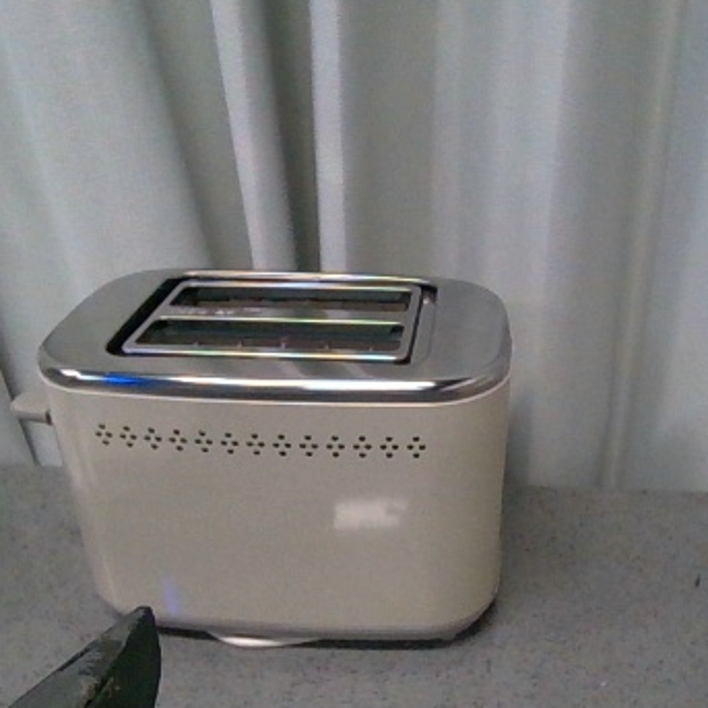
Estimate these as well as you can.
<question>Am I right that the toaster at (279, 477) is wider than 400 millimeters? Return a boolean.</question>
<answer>False</answer>
